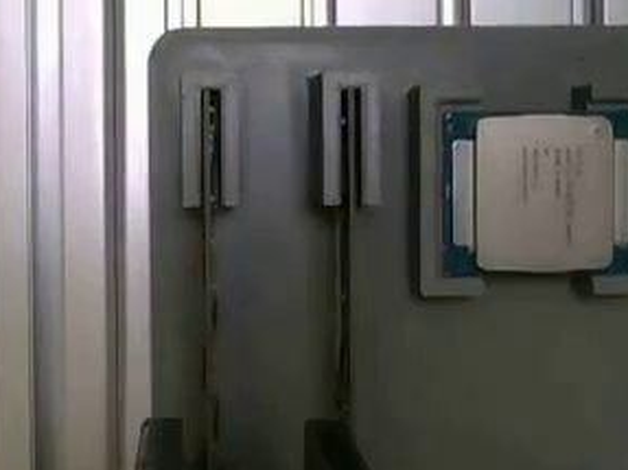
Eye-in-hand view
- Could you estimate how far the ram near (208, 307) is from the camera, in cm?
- about 23.8 centimeters
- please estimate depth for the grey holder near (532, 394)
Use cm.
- about 26.0 centimeters
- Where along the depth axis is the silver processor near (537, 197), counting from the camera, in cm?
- about 24.2 centimeters
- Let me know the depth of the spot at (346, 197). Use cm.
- about 22.9 centimeters
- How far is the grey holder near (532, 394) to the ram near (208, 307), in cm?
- about 9.6 centimeters
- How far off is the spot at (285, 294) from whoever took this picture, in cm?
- about 24.6 centimeters
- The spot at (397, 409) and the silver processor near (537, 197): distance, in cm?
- about 7.1 centimeters
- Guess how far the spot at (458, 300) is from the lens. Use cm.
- about 25.4 centimeters
